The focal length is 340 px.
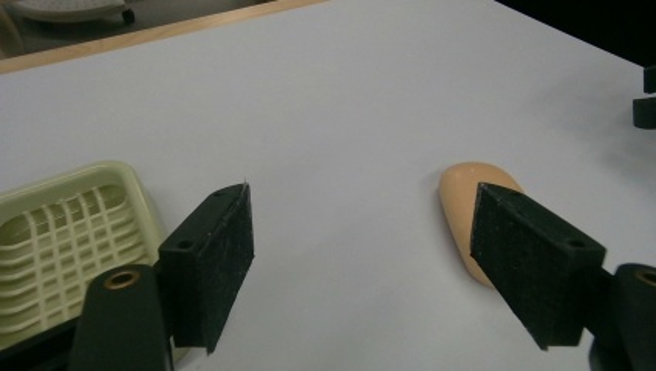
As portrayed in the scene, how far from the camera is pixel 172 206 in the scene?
22.4 cm

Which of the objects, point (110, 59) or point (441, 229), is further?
point (110, 59)

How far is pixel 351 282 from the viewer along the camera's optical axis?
0.20 m

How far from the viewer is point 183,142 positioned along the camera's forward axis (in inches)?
10.35

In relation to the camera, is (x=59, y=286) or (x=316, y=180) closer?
(x=59, y=286)

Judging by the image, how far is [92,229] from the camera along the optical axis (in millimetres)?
192

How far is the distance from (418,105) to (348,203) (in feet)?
0.43

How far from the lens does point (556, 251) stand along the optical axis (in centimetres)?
6.8

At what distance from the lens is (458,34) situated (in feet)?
1.32

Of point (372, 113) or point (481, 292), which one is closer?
point (481, 292)

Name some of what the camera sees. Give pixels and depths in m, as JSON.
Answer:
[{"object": "basket", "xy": [54, 232], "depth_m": 0.190}]

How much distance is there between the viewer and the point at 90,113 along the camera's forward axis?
0.915ft

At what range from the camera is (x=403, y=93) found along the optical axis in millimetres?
319

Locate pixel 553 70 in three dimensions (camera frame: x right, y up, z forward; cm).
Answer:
(24.3, 12.5, 36.0)

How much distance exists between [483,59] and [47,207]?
0.41m

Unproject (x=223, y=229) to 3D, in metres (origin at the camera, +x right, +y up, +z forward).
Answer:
(-0.024, -0.010, 0.078)

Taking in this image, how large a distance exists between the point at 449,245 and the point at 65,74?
36.7 centimetres

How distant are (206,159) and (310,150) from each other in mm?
79
